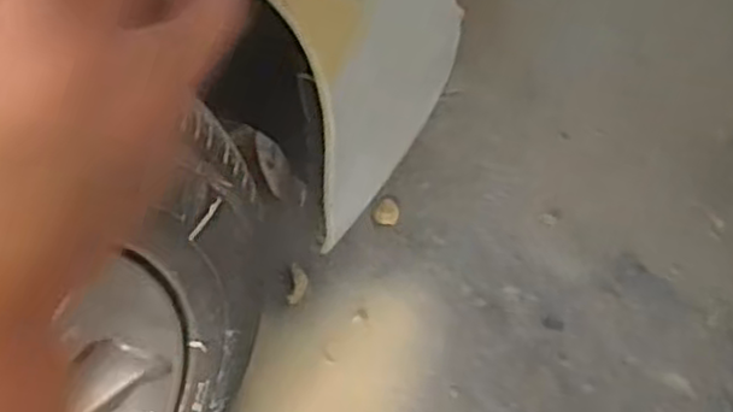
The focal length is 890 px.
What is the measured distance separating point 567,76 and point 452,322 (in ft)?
1.086

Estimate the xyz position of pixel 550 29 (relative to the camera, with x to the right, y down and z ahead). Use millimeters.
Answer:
(216, -207, 1036)

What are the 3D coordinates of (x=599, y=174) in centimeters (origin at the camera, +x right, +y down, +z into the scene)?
(24.8, -3.4, 94.0)

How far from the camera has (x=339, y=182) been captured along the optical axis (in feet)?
2.112

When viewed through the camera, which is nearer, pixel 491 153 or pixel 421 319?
pixel 421 319

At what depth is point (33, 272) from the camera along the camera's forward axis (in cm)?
22.4

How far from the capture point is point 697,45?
39.84 inches

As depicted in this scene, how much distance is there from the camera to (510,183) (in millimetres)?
951

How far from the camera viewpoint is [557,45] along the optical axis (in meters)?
1.026

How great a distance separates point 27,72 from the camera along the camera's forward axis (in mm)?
208

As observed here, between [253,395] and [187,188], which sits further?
[253,395]

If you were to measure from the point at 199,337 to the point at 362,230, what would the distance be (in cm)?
35.2

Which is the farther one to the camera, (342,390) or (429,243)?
(429,243)

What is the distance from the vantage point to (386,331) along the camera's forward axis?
0.858 metres

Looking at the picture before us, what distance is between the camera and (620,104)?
983 mm

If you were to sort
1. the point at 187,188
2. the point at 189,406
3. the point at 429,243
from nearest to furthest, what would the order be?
the point at 187,188 → the point at 189,406 → the point at 429,243

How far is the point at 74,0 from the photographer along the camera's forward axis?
0.703ft

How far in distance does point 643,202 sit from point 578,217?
2.66 inches

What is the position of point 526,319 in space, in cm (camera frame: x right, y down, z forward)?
(15.7, 11.2, 86.9)

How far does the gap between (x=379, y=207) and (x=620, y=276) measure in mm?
253

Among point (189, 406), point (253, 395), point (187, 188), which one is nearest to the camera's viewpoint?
point (187, 188)

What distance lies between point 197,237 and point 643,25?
0.718 meters
